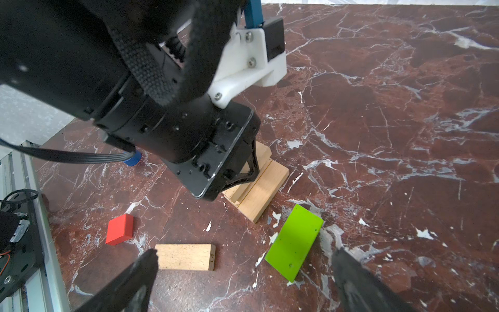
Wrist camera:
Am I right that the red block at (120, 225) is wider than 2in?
no
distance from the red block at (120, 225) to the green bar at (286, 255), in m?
approximately 0.23m
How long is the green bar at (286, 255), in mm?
approximately 60mm
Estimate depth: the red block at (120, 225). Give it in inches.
approximately 10in
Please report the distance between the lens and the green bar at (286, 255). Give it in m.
approximately 0.16m
